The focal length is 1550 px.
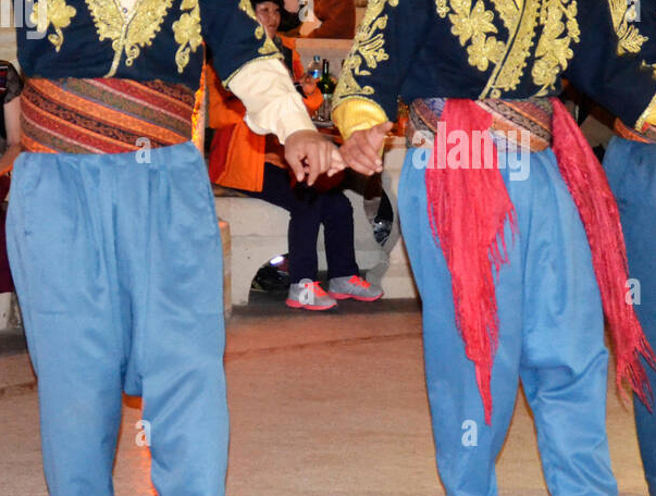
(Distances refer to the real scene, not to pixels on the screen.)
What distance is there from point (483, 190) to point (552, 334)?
367mm

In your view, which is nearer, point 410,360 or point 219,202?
point 410,360

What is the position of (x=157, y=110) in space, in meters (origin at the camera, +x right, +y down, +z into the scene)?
(-0.35, -0.29, 3.25)

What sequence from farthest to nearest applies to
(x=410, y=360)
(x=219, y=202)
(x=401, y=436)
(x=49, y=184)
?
(x=219, y=202), (x=410, y=360), (x=401, y=436), (x=49, y=184)

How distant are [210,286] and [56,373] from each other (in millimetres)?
355

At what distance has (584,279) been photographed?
3.52 metres

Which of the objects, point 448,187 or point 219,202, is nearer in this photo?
point 448,187

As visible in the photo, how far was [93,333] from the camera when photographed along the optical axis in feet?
10.5

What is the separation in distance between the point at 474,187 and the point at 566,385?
0.51 metres

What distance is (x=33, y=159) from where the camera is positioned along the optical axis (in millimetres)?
3253

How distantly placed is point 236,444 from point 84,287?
70.7 inches

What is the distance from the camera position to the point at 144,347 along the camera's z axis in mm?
3215

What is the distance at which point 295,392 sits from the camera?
5.58 meters

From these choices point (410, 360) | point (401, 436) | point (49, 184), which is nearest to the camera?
point (49, 184)

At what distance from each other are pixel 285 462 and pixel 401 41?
1.65 m

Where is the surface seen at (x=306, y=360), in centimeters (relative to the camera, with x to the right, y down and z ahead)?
(-8, 44, 613)

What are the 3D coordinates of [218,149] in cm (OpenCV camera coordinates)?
(-52, -47, 744)

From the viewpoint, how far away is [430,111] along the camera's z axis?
11.6 feet

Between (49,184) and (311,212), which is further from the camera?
(311,212)

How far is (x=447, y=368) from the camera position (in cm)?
355

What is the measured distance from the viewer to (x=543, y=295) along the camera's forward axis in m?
3.50

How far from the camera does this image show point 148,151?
10.6ft

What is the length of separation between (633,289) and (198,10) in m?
1.28
